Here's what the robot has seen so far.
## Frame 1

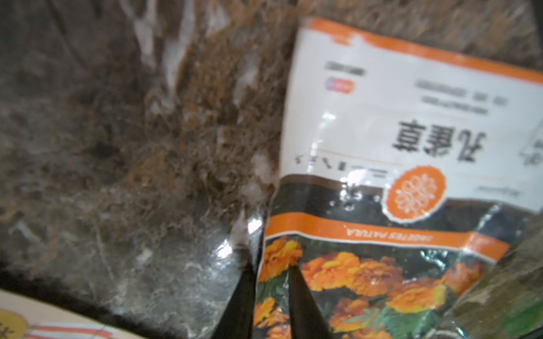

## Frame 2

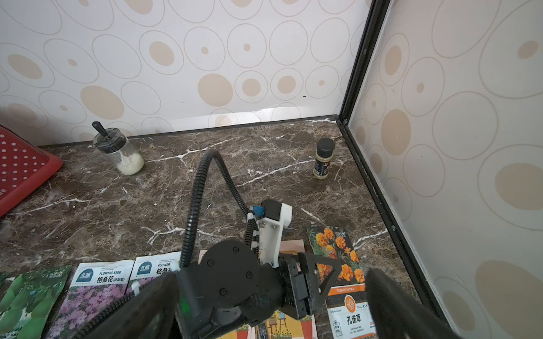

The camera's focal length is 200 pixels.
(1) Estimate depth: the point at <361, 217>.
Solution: The depth is 45.2 centimeters.
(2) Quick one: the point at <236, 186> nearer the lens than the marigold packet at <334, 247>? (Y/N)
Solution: N
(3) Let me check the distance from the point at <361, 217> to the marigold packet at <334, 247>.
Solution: Close to 10.0 centimeters.
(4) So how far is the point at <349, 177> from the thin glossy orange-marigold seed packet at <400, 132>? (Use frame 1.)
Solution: Close to 2.1 centimeters.
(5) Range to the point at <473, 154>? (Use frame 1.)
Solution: Its depth is about 7.0 centimeters.
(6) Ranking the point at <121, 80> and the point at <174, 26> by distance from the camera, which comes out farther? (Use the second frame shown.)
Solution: Looks like the point at <121, 80>.
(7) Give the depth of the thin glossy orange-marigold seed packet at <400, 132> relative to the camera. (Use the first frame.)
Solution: The camera is 6.4 centimeters from the thin glossy orange-marigold seed packet at <400, 132>.
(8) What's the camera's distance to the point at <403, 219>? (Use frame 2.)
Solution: It's about 47.9 centimeters away.
